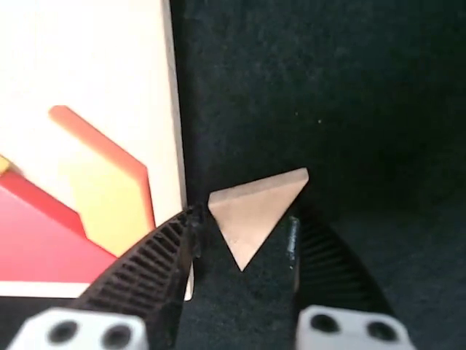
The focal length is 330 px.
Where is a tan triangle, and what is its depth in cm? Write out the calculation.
Pixel: (254, 208)
Edges: (230, 187), (277, 222)
Size in the image = sqrt((277 - 230)^2 + (222 - 187)^2) = 59 px
Real size: about 2.1 cm
Distance = focal length * real size / size in the image = 330 * 2.1 / 59 = 11.7 cm
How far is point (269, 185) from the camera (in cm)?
11.4
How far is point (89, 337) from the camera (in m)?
0.071
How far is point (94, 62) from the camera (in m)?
0.097
